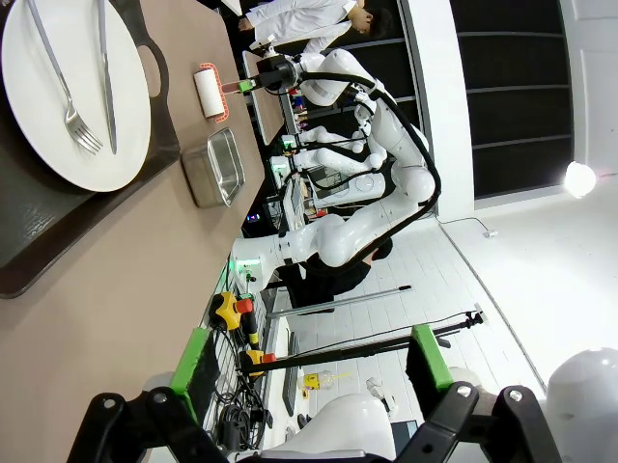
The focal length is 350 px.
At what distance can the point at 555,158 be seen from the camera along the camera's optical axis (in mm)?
4494

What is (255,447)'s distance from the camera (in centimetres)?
84.8

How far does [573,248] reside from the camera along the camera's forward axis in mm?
3494

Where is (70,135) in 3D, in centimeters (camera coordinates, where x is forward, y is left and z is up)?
(26.9, 22.5, 9.6)

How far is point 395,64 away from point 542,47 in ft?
7.62

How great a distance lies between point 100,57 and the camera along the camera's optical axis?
0.32 meters

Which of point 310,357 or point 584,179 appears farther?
point 584,179

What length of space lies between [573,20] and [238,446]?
19.623ft

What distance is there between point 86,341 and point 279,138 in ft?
8.44

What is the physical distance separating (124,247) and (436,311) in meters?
3.65

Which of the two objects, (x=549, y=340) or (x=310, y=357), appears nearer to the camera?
(x=310, y=357)

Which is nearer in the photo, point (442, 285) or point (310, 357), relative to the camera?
point (310, 357)

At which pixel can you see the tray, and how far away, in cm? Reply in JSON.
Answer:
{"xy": [39, 251], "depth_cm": 22.2}

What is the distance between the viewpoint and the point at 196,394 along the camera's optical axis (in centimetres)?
11.0

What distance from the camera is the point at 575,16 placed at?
3.21 meters

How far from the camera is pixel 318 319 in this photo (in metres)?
3.94

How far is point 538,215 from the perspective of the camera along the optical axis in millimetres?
4296

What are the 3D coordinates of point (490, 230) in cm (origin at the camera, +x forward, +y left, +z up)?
(442.1, -251.7, 9.6)
